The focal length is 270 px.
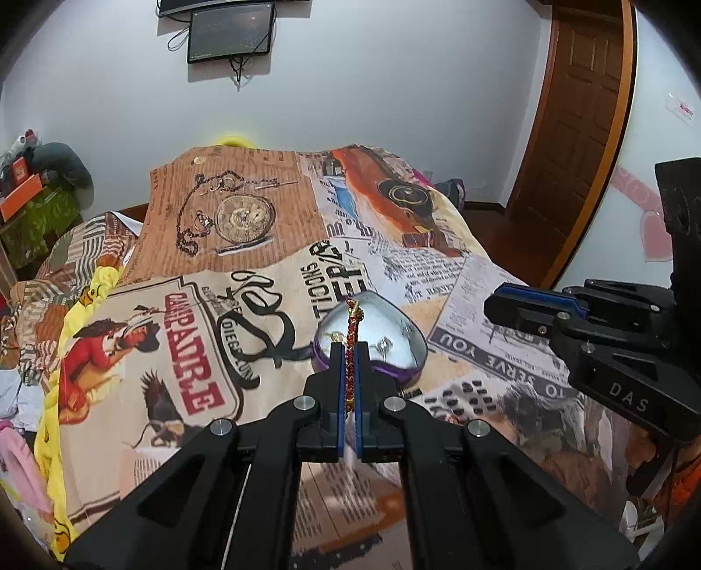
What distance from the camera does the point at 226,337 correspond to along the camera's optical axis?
0.843 feet

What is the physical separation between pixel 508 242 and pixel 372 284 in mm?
1825

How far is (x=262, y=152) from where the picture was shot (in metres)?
0.710

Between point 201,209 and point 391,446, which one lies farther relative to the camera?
point 201,209

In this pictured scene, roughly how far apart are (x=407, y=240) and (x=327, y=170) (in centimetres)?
33.3

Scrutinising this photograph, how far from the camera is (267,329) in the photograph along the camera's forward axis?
0.889 feet

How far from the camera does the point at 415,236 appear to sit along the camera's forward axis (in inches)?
24.06

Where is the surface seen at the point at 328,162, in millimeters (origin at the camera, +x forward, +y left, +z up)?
(758, 70, 366)

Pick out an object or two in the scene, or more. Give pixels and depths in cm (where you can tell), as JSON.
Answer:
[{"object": "bedspread", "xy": [219, 350], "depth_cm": 24.2}, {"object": "purple heart-shaped tin", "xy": [396, 340], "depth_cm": 24.3}, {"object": "wooden door", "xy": [578, 122]}]

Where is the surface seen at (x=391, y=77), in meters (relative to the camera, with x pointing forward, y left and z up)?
(1.147, -0.219, 1.125)

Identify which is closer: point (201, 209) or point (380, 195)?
point (201, 209)

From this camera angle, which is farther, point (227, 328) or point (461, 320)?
point (461, 320)

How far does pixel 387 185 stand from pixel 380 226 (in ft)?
0.600

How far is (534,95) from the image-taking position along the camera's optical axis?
132.0 centimetres

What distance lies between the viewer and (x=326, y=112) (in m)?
1.214

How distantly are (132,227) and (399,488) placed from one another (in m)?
0.984

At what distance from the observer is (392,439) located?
2.55 inches

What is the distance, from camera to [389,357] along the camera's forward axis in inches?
8.87
